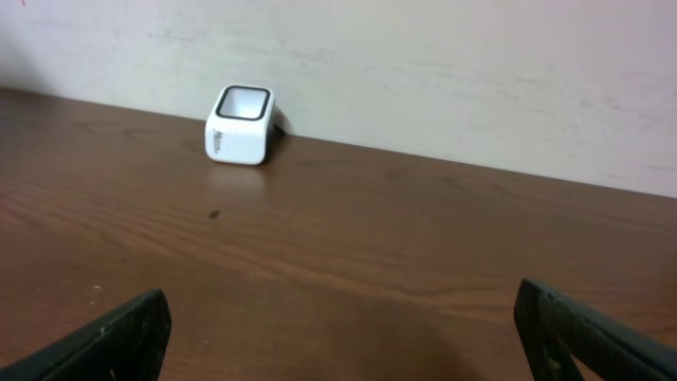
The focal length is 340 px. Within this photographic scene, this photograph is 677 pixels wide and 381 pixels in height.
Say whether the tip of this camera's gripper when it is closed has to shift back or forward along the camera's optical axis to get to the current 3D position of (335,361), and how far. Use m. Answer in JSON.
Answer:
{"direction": "forward", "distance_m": 0.161}

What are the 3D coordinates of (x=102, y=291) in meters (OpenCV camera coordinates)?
(-0.198, 0.087, 0.288)

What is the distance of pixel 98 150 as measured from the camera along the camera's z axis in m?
0.499

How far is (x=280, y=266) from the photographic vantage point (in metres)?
0.335

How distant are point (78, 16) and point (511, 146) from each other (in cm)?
75.6

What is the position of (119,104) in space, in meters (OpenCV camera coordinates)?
(-0.414, -0.162, 0.651)

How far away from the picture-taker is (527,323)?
0.090 m

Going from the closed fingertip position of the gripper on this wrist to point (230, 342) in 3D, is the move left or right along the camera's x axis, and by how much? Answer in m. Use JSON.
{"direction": "left", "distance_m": 0.080}

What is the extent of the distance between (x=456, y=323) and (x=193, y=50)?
0.561 metres

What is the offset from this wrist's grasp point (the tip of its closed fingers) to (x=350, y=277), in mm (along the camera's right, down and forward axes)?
(15, 50, 235)

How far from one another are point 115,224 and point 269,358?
232 millimetres

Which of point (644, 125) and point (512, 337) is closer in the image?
point (512, 337)

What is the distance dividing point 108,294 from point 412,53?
1.558 ft

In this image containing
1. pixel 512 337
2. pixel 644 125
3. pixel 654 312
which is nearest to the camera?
pixel 512 337

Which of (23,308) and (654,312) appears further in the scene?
(654,312)

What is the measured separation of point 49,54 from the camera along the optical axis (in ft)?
2.061

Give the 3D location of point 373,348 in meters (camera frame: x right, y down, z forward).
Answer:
(0.030, 0.125, 0.268)

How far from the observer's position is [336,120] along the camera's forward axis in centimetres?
58.0

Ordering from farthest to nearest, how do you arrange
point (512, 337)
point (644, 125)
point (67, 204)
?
point (644, 125), point (67, 204), point (512, 337)

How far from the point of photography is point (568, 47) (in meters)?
0.464

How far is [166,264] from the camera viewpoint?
12.70 inches

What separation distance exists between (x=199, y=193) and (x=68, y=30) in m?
0.446

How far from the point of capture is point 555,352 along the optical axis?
83 mm

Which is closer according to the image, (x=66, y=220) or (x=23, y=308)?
(x=23, y=308)

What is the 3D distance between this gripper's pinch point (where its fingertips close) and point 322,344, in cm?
19.3

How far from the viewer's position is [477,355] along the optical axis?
271 mm

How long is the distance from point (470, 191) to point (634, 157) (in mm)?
263
